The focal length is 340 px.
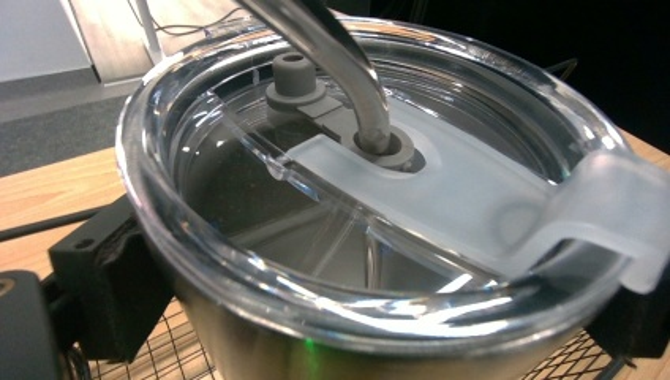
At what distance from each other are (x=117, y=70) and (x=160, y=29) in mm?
411

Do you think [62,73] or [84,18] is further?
[84,18]

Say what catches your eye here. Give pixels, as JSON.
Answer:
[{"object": "bent metal straw", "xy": [340, 54]}]

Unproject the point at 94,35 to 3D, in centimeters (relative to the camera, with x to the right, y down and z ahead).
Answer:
(-115.2, -73.9, 163.2)

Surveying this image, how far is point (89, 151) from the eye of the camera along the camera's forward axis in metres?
1.121

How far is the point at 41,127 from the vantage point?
117.5 centimetres

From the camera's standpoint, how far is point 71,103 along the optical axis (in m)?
1.275

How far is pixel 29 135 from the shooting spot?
44.97 inches

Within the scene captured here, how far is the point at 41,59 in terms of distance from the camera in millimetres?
1270

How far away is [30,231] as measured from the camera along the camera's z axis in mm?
112

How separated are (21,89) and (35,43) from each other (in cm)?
19.1

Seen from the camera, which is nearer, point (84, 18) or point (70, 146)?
point (70, 146)

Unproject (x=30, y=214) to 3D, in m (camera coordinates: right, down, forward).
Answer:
(-0.228, 0.019, 0.256)

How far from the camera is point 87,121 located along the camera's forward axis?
1.216 meters

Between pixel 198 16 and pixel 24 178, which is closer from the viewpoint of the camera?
pixel 24 178

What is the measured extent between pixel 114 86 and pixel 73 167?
1.327 metres

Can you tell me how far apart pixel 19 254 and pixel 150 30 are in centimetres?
154.2

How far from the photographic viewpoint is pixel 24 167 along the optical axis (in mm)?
1051
